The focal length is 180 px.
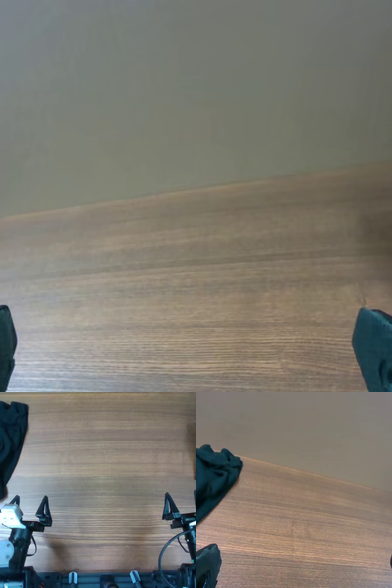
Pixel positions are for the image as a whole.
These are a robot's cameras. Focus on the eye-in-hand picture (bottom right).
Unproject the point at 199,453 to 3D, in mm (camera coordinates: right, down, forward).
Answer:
(-226, -88, 441)

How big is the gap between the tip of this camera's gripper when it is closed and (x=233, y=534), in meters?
0.254

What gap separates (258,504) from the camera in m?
0.408

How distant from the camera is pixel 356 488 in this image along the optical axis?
0.644m

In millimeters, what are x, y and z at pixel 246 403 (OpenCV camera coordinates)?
(-134, -246, 512)

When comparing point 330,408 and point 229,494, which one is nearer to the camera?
point 229,494

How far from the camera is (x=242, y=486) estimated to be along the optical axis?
450mm

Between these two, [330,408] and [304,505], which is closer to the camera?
[304,505]

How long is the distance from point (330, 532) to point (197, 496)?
27.6 cm

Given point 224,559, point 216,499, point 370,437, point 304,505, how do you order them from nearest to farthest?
point 224,559, point 216,499, point 304,505, point 370,437

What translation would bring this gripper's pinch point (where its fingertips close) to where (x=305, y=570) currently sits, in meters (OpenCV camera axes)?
(0.013, 0.101, 0.197)

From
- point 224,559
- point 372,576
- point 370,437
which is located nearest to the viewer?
point 224,559

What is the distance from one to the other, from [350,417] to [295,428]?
0.175 metres

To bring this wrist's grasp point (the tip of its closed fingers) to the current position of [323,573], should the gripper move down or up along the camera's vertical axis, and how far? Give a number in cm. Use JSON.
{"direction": "down", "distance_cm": 10.8}

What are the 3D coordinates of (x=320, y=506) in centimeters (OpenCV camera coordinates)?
(7.2, 4.4, 47.5)

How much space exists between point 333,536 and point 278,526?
0.120 m

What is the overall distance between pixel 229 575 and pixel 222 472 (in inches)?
9.66

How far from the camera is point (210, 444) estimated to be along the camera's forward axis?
57.7 cm

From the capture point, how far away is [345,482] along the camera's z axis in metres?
0.668

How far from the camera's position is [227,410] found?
0.521 meters

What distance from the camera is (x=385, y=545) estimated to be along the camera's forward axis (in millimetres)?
406

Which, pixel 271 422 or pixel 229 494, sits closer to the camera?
pixel 229 494

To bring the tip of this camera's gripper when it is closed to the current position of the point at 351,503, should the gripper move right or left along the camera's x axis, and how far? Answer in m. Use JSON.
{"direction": "right", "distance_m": 0.169}

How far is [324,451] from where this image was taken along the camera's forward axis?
603mm

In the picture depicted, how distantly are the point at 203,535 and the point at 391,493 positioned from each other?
69.5 cm

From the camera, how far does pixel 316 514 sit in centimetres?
43.5

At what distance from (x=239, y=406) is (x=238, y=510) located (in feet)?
1.039
